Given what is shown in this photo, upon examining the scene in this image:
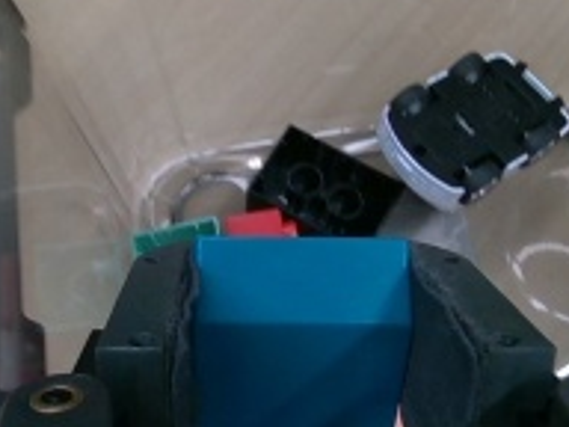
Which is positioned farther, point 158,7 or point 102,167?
point 158,7

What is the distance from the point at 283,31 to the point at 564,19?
0.408 feet

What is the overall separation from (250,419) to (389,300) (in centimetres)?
2.9

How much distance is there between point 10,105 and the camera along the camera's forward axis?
0.138 meters

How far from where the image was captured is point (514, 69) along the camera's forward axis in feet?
0.780

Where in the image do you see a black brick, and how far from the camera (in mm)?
[324,185], 236 mm

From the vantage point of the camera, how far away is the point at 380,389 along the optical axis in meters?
0.099

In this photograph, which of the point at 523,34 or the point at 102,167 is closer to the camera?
the point at 102,167

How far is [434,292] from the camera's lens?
0.300 feet

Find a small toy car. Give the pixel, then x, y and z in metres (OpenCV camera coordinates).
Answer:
(475,128), at (0.063, -0.028, 0.222)

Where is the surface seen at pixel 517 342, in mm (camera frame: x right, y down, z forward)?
(27, 15, 77)

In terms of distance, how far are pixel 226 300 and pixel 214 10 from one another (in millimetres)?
224

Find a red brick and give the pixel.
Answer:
(262, 223)

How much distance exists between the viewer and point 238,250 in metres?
0.106

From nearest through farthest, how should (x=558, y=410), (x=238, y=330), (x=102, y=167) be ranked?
(x=558, y=410)
(x=238, y=330)
(x=102, y=167)

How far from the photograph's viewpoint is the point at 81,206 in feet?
0.592

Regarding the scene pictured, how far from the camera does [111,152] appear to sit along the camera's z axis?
0.228 meters

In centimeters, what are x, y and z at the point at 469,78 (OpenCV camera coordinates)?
(6.4, -4.6, 23.3)

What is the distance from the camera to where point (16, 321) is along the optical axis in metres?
0.118

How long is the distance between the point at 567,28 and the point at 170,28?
175mm

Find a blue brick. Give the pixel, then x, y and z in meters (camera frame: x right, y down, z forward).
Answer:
[300,339], at (0.002, 0.019, 0.096)
